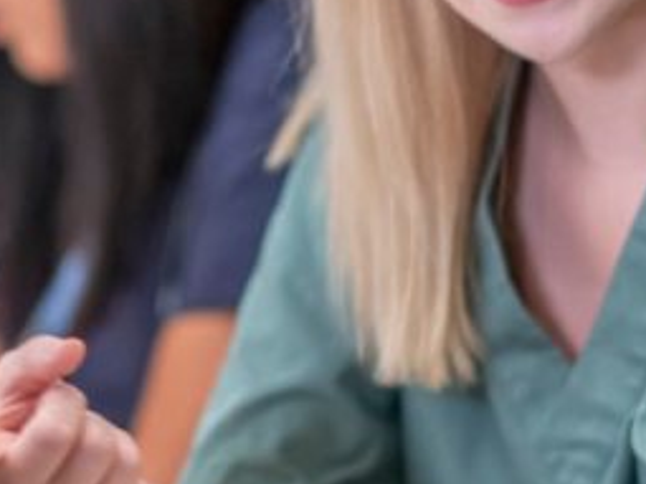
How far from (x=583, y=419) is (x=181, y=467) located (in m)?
0.34

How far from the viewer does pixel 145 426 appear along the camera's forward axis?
2.02 metres

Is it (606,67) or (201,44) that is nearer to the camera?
(606,67)

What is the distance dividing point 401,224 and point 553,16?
0.17 metres

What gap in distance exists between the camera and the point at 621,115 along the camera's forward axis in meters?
1.66

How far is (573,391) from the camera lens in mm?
1666

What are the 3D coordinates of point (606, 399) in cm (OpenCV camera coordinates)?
(14, 8, 165)

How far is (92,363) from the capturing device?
7.29 feet

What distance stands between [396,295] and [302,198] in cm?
13

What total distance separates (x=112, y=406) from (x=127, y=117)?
0.22 m

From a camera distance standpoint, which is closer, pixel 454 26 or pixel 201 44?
pixel 454 26

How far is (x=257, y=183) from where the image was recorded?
202cm

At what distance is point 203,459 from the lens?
1.76 meters

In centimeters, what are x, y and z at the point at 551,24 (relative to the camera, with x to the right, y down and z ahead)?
(11, -10, 157)

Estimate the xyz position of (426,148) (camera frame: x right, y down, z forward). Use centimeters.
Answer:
(5, -5, 168)

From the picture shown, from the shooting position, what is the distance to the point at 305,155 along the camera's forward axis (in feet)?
5.90

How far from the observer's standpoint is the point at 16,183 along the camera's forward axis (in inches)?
92.3

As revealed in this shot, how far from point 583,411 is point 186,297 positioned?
0.43 meters

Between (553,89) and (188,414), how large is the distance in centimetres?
38

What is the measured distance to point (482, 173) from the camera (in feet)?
5.61
